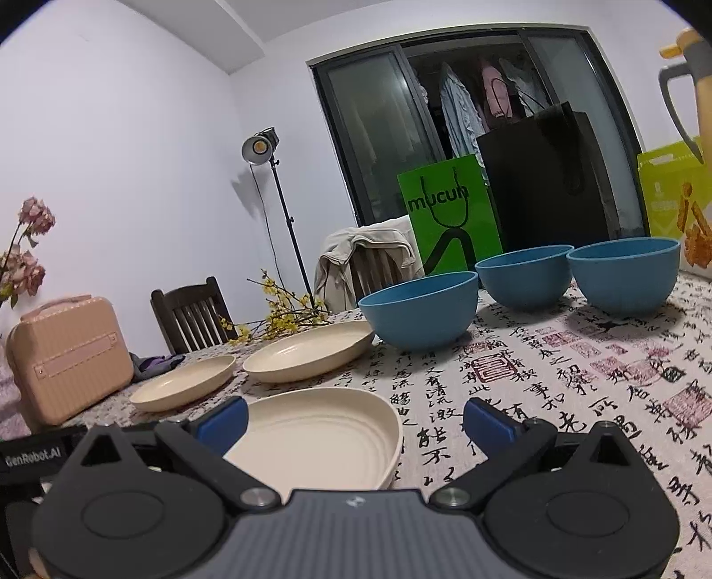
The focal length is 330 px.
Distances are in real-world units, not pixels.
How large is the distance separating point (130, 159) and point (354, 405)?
53.53 inches

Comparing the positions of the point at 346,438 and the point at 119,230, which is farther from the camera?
the point at 119,230

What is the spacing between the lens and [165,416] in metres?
0.40

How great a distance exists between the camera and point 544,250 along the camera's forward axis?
0.45 meters

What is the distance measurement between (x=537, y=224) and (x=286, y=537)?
2.355 ft

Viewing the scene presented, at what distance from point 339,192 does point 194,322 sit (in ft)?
4.17

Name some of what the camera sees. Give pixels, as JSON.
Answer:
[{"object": "pink case", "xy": [67, 356]}]

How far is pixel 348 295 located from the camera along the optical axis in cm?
143.0

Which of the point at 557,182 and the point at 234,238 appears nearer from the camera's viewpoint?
the point at 557,182

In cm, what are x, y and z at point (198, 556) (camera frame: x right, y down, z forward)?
(-2.4, 3.6, 3.7)

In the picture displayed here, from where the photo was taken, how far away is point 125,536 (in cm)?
3.6

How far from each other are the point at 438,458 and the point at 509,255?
403 millimetres

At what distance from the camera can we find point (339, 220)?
2.03 metres

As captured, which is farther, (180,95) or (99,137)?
(180,95)

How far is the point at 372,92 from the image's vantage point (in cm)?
195.3

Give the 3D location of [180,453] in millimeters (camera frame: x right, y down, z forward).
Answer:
(-43, 32, 67)

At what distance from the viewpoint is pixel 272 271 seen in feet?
6.69

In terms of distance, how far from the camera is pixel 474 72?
2.20 metres
